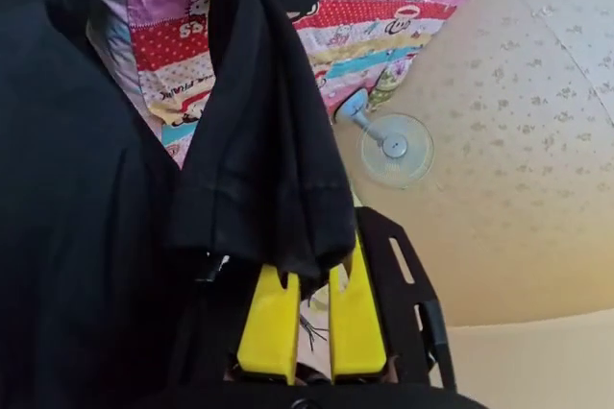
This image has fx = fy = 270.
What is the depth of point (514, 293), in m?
1.95
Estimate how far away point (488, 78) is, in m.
1.35
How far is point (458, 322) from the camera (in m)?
2.67
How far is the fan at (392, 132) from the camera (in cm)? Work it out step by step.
Real size ≈ 39.0 cm
Edge pixels: (360, 152), (414, 119)
Apparent size = √((414 − 360)² + (152 − 119)²) = 63 px
Distance = focal length × real size ÷ apparent size = 270 × 39.0 ÷ 63 = 167.1 cm
